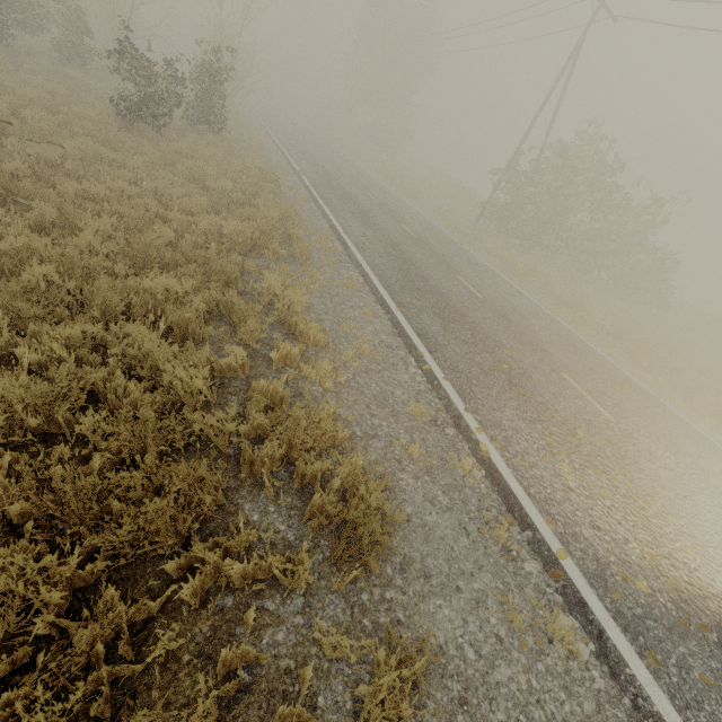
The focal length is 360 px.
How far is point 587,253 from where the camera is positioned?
20.1m

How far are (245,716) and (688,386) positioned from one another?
47.8 ft

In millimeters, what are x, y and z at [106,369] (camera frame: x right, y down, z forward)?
(-2943, 98, 4176)

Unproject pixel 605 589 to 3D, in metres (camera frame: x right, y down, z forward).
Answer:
(2.67, 2.50, 3.95)

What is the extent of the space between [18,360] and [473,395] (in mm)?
6272

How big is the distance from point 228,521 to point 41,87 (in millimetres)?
18812

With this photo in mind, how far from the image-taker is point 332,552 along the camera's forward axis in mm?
3414

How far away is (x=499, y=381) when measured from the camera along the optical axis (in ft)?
22.7

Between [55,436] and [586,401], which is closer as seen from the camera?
[55,436]

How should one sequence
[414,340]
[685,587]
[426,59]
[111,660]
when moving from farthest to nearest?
[426,59] → [414,340] → [685,587] → [111,660]

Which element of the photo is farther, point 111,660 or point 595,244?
point 595,244

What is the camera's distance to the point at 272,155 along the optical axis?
1992 cm

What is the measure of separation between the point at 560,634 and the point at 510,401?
11.9ft

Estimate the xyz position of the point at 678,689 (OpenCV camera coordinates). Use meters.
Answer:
(2.93, 3.03, 3.33)

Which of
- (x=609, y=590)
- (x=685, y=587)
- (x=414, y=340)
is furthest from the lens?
(x=414, y=340)

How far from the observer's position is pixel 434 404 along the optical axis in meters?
5.94

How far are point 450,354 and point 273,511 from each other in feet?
15.8

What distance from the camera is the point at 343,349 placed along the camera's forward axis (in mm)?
6371

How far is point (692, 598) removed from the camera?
4.20 metres

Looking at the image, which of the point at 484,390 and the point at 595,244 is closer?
the point at 484,390

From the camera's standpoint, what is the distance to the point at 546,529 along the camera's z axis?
14.4 feet

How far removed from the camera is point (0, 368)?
3.96 m
